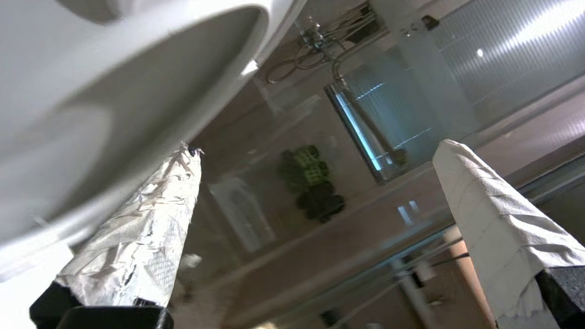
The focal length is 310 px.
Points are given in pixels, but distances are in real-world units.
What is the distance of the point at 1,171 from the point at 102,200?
0.152 metres

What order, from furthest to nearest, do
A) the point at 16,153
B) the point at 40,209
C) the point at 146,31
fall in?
the point at 40,209
the point at 16,153
the point at 146,31

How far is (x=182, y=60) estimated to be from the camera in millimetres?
260

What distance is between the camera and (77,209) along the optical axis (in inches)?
14.28

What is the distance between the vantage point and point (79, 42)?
13.6 cm

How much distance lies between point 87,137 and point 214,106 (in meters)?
0.118

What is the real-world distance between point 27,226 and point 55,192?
1.92 inches

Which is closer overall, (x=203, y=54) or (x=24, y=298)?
(x=203, y=54)

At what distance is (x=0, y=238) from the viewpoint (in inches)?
11.35

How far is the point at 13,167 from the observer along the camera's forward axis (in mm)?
228

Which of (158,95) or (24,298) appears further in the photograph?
(24,298)

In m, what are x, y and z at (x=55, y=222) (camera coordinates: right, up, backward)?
(-0.276, -0.067, -0.353)

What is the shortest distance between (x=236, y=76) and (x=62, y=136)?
6.04 inches

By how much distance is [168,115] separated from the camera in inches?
12.93

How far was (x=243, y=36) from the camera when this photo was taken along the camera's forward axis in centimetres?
25.1

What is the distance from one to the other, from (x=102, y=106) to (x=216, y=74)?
0.101 meters

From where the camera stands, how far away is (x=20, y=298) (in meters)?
0.376

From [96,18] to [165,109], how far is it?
7.72 inches

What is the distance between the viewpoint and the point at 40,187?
0.923 feet

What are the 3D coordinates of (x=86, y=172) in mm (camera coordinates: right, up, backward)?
(-220, -9, -326)

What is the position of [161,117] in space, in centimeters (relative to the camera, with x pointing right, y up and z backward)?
(-13.8, 5.0, -32.7)

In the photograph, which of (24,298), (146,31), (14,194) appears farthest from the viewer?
(24,298)

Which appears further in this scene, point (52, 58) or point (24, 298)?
point (24, 298)
